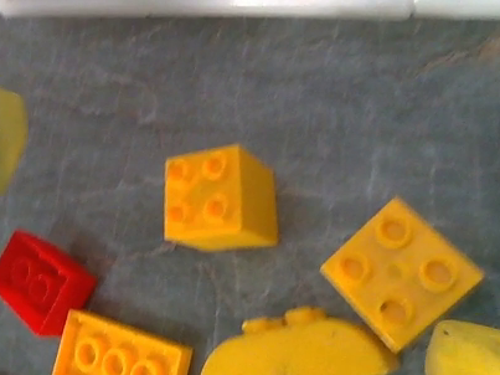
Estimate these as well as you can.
- Pulling the six-stud brick at pixel (122, 365) to centre it in the picture: is the leading edge its right or left side?
= right
- Zoomed in at the top of this image and scrolling down, which of the small red brick at pixel (40, 281) or the square brick at pixel (217, 196) comes into view first?
= the square brick
- Working leftmost-first in the camera view, which should be grasped before the other, the small red brick at pixel (40, 281) or the six-stud brick at pixel (122, 365)?
= the small red brick
- For the small red brick at pixel (40, 281) to have a smaller x coordinate than the square brick at pixel (217, 196), which way must the x-axis increase across the image: right or left?
= right
